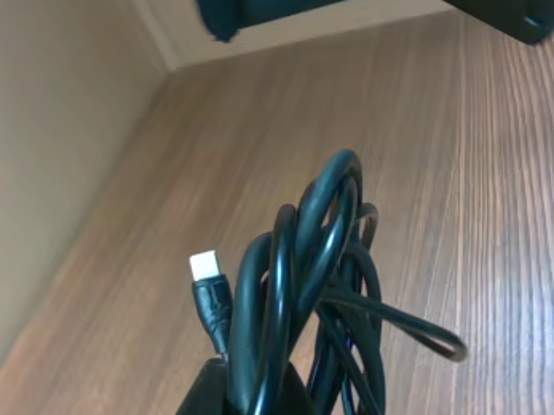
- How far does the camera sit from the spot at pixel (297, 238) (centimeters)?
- That's 10.3 centimeters.
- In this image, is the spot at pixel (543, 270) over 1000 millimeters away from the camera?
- No
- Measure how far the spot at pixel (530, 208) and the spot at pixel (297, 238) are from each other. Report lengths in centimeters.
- Around 46.2 centimeters, point to point.
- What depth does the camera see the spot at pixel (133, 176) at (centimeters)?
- The spot at pixel (133, 176) sits about 78.3 centimeters away.
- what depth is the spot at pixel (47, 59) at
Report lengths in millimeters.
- 718 millimeters from the camera.
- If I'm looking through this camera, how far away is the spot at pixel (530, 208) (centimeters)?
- It's roughly 50.0 centimeters from the lens.
